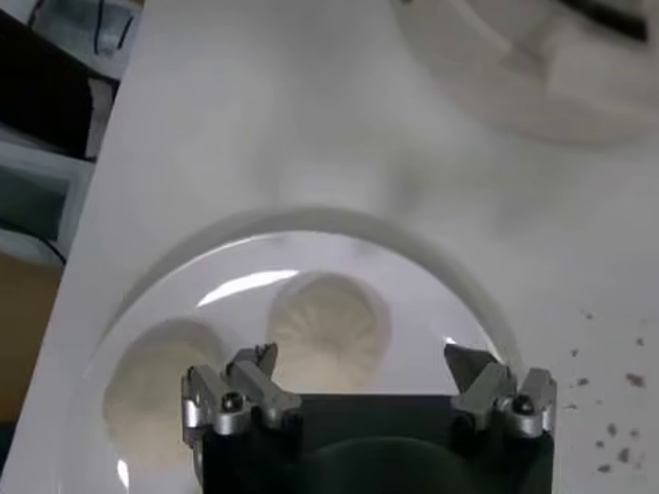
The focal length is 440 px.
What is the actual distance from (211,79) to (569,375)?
14.48 inches

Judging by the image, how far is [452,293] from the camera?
31.0cm

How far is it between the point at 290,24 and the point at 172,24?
0.097 meters

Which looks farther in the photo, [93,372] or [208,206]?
[208,206]

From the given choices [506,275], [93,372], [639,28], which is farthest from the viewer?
[506,275]

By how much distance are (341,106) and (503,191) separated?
0.148 meters

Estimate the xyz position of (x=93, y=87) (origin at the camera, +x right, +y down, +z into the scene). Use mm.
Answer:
(-448, -302, 843)

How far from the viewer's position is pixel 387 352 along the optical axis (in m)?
0.325

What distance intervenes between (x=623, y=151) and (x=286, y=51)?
0.952ft

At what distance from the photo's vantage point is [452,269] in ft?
1.121

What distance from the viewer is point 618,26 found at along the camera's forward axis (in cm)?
20.3

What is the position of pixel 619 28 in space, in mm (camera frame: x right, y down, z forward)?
(138, -103, 203)

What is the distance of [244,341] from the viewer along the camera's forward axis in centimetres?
32.6

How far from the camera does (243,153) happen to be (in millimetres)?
351

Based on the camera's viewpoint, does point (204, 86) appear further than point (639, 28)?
Yes

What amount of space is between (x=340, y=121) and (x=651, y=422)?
338 mm

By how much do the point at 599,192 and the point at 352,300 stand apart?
222mm

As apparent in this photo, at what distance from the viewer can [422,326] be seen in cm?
32.0

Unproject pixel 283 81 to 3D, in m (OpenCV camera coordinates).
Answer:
(-0.037, -0.135, 0.359)

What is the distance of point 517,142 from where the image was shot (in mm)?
354

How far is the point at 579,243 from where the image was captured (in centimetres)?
34.5

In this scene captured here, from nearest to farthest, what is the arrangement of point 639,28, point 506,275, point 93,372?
point 639,28
point 93,372
point 506,275

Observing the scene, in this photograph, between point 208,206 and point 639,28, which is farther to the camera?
point 208,206
